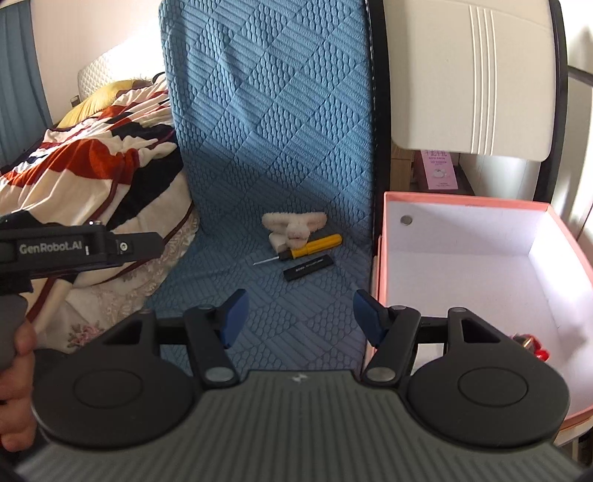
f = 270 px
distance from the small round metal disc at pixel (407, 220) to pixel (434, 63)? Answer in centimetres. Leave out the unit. 24.2
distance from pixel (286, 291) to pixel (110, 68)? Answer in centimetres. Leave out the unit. 195.9
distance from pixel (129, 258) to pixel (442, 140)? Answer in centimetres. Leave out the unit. 40.5
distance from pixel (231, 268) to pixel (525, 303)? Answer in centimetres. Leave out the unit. 50.2
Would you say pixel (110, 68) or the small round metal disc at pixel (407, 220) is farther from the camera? pixel (110, 68)
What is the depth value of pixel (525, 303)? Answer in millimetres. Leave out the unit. 308
